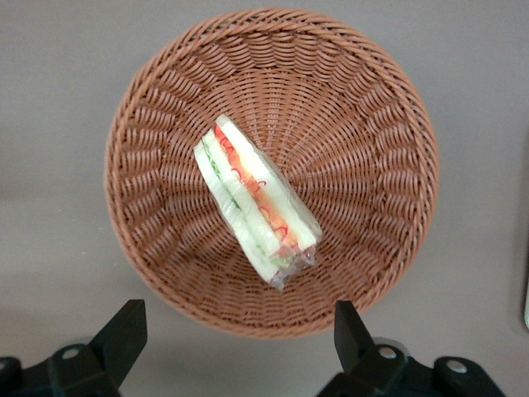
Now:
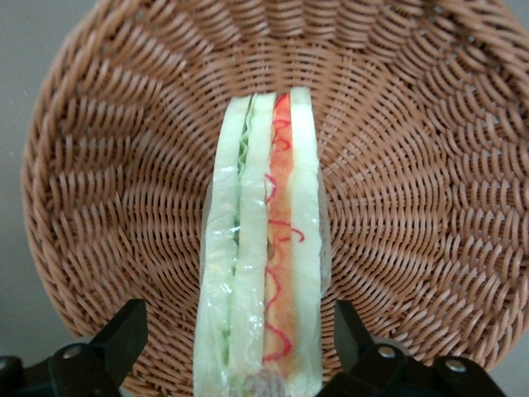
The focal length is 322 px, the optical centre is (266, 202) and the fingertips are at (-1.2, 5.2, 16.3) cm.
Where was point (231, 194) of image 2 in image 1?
[222, 190]
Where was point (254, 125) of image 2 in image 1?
[212, 151]
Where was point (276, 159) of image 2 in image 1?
[230, 158]
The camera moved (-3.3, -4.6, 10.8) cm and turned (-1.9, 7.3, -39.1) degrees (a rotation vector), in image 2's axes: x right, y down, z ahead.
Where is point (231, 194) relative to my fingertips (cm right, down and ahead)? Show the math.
Match in image 1: (222, 190)
Lens distortion: small
With the camera's turn undone = (222, 190) rotated by (1.9, -7.3, 39.1) degrees = (204, 140)
Disparity in y = 140 − 194 = -54 px
Pixels from centre = 140 − 202 = -62 px
Depth = (focal length × move down − pixels from centre × move ahead) ÷ disparity = (322 × (-4.6) − (-62) × 10.8) ÷ (-54) = (-1481.2 − (-669.6)) ÷ (-54) = -811.6 ÷ (-54) = 15.0 cm
Right of the camera = (x − centre x) × depth ÷ focal length = (231 − 266) × 15.0 ÷ 322 = -1.6 cm
Down from the camera = (y − centre y) × depth ÷ focal length = (194 − 202) × 15.0 ÷ 322 = -0.4 cm
From the fingertips = (right, down, depth) − fingertips = (-1.6, -0.4, 15.0) − (-1.2, 5.2, 16.3) = (-0.4, -5.6, -1.3) cm
Between the fingers? no
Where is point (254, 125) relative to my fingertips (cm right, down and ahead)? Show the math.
Match in image 1: (212, 151)
Lens distortion: small
With the camera's turn undone = (212, 151) rotated by (1.9, -7.3, 39.1) degrees = (221, 103)
Disparity in x = 221 − 254 = -33 px
Pixels from centre = 221 − 266 = -45 px
Depth = (focal length × move right − pixels from centre × move ahead) ÷ disparity = (322 × (-3.3) − (-45) × 10.8) ÷ (-33) = (-1062.6 − (-486)) ÷ (-33) = -576.6 ÷ (-33) = 17.5 cm
Right of the camera = (x − centre x) × depth ÷ focal length = (254 − 266) × 17.5 ÷ 322 = -0.7 cm
Down from the camera = (y − centre y) × depth ÷ focal length = (125 − 202) × 17.5 ÷ 322 = -4.2 cm
From the fingertips = (right, down, depth) − fingertips = (-0.7, -4.2, 17.5) − (-1.2, 5.2, 16.3) = (0.5, -9.4, 1.2) cm
Between the fingers? no
